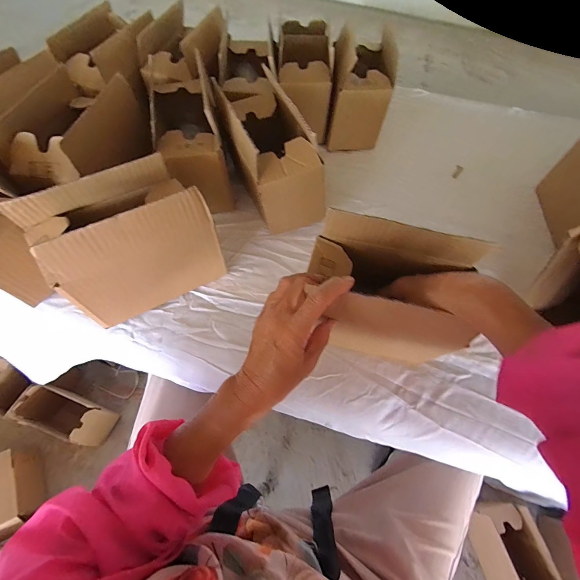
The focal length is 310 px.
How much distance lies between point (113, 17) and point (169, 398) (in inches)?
25.44

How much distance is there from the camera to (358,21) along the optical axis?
2123mm

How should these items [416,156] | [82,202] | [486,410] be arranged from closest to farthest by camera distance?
[82,202] < [486,410] < [416,156]

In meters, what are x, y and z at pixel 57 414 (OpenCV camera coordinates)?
(-0.717, 0.385, 0.963)

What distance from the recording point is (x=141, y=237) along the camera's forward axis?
1.069 ft

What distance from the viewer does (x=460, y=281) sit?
25.9 centimetres

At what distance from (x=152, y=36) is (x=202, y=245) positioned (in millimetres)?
404

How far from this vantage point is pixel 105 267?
0.33 m

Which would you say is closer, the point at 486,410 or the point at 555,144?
the point at 486,410

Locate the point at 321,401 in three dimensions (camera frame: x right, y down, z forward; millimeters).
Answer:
(40, 142, 396)

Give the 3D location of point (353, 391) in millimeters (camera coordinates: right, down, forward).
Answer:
(81, 129, 394)

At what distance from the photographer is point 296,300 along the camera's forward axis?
0.926 ft

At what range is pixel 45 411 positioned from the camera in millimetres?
949

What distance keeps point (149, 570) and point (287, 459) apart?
74.2 centimetres

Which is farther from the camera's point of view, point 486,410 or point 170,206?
point 486,410

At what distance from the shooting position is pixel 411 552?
40.1 cm

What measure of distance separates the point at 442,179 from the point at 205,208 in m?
0.48

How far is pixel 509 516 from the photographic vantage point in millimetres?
770

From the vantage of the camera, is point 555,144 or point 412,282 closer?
point 412,282

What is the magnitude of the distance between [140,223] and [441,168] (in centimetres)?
56.3

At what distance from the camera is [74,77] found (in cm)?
48.8

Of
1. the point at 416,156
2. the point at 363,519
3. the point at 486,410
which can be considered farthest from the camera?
the point at 416,156

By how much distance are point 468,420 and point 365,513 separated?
200 millimetres
